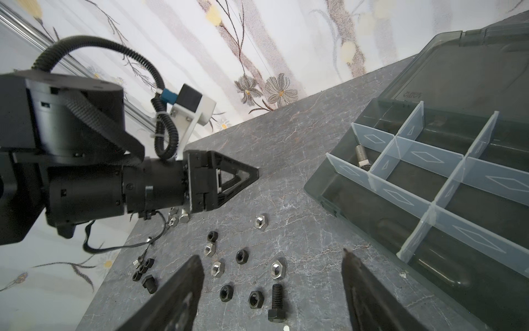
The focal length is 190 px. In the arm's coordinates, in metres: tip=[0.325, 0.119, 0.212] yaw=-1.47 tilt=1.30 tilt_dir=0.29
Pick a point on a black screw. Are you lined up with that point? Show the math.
Black screw: at (277, 304)
Where the gripper would land, going straight down: (367, 314)
Gap right in the image ≈ -0.112 m
Gap up in the image ≈ 0.017 m
Image right, in the arm's axes = (cos(yaw), sin(yaw)) = (cos(-1.47), sin(-1.47)) = (0.101, -0.995)
Image up, in the arm's axes = (-sin(yaw), cos(yaw)) = (0.995, 0.101)
Move = gap right × image right + gap up × image up = -0.112 × (0.101, -0.995) + 0.017 × (0.995, 0.101) = (0.006, 0.113) m
Target = tip + move = (0.325, 0.119) + (0.006, 0.113) = (0.331, 0.232) m
Length of the move = √(0.006² + 0.113²) = 0.113 m
Lined up (within 0.02 m)? 0.113 ≥ 0.02, so no
